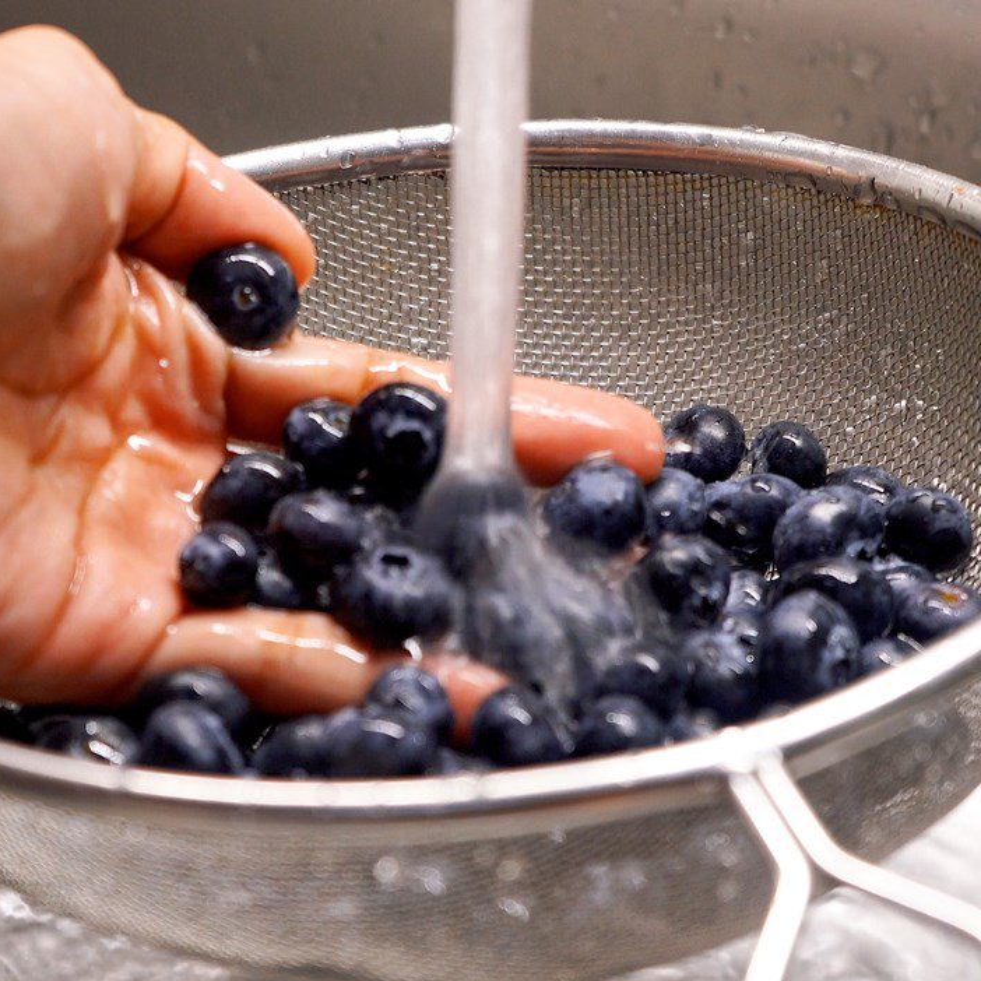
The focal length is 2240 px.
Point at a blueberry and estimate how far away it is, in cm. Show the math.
Location: (846, 590)
Edges: (788, 568), (895, 612)
Apparent size = √((895 − 788)² + (612 − 568)²) = 116 px
Actual size ≈ 1.5 cm
Depth = focal length × actual size ÷ apparent size = 2240 × 1.5 ÷ 116 = 29.0 cm
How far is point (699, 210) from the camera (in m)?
0.372
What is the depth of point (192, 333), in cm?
33.3
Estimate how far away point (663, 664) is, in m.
0.286
